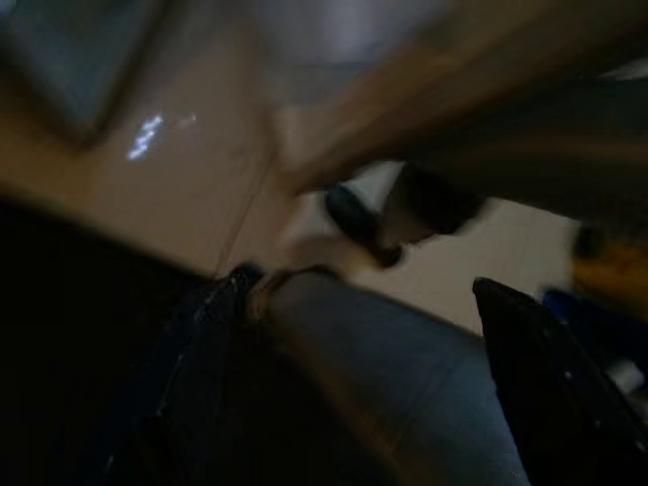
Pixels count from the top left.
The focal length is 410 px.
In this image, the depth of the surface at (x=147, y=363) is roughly 7.4 centimeters.
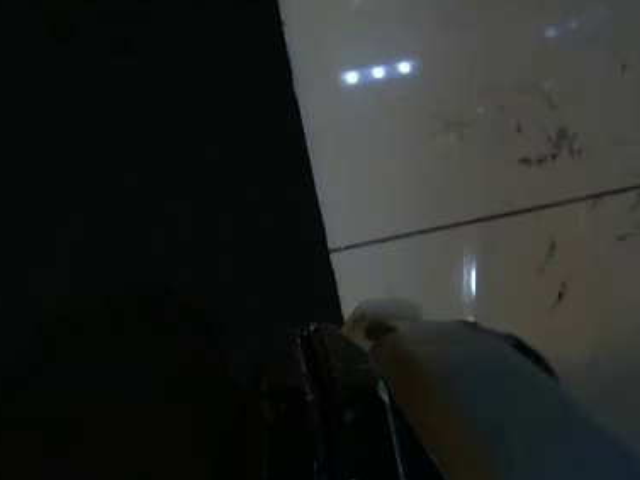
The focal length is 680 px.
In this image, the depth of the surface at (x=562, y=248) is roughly 59.8 centimeters.
